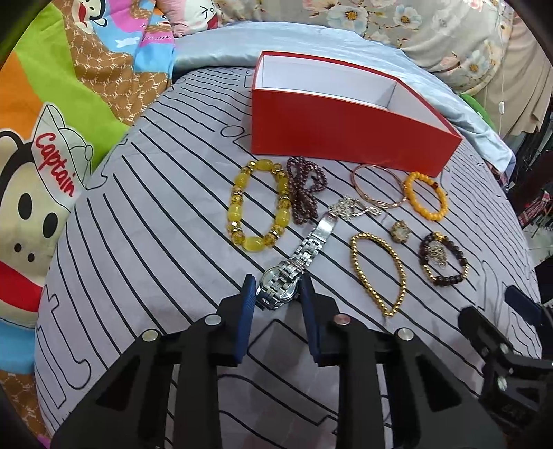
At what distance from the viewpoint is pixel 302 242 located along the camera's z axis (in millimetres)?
143

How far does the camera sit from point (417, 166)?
0.660 ft

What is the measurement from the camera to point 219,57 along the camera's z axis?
0.322 metres

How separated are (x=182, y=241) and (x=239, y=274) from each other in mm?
47

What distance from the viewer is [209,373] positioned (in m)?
0.048

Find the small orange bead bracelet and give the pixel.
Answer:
(425, 197)

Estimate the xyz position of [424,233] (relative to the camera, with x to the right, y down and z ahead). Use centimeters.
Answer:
(13.6, 0.9, 16.2)

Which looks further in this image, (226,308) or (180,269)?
(180,269)

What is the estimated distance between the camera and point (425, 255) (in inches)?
5.74

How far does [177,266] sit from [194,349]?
0.274ft

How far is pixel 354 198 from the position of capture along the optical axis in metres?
0.173

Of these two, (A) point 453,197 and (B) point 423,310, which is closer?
(B) point 423,310

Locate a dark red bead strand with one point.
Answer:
(306, 192)

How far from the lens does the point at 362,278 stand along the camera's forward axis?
13.4 centimetres

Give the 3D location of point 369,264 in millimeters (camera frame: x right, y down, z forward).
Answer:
(68, 29, 142)

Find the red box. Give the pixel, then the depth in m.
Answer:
(346, 135), 0.172 m

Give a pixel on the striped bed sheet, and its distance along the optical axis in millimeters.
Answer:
(156, 242), 136 millimeters

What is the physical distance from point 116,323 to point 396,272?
0.665 ft

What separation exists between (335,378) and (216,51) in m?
0.543

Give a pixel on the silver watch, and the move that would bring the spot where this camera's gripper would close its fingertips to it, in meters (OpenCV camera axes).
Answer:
[282, 285], offset (0.004, 0.002, -0.006)

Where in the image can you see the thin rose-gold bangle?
(378, 187)

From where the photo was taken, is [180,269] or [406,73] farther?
[406,73]

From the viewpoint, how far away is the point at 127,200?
0.150 metres
